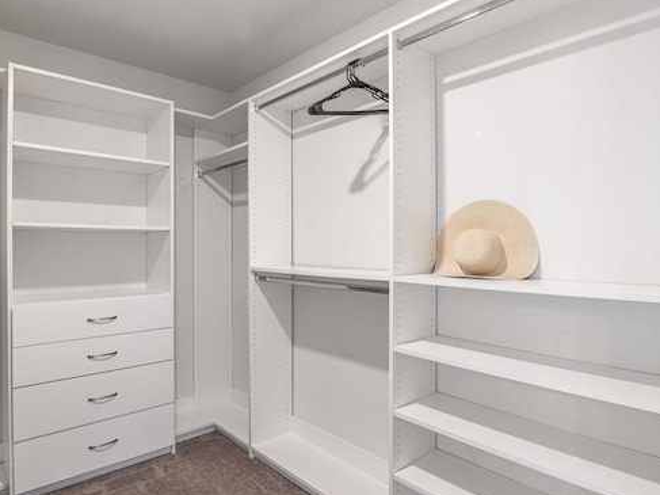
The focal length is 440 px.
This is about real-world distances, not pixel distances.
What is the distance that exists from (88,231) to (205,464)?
1568mm

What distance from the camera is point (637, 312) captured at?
142 cm

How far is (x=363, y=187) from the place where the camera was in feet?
7.57

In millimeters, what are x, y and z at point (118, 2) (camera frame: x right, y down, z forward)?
(-1052, -1215, 2173)

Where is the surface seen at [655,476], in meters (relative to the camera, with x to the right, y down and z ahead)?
(0.95, 0.67, 1.28)

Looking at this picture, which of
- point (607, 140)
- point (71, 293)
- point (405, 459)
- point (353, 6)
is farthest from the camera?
point (71, 293)

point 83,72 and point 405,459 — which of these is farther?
point 83,72

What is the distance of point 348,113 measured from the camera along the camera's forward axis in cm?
205

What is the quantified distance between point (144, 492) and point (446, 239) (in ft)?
6.38

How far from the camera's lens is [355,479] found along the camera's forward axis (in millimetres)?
2194

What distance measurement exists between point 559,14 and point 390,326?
1.29 metres

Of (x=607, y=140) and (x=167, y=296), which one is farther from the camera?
(x=167, y=296)

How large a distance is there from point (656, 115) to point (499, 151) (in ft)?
1.67

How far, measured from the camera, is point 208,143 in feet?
10.7

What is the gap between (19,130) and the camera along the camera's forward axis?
8.04 ft

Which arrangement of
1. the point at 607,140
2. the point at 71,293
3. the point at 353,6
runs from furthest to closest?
the point at 71,293 → the point at 353,6 → the point at 607,140

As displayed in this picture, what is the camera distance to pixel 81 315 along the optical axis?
2246 millimetres

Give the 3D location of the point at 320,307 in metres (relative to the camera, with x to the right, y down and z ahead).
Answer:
(-0.06, 0.35, 2.56)

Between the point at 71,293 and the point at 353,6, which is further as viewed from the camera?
the point at 71,293

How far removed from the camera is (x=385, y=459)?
2.18 metres

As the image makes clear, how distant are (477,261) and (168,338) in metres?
1.85

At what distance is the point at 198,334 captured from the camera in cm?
319

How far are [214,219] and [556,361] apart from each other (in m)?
2.49
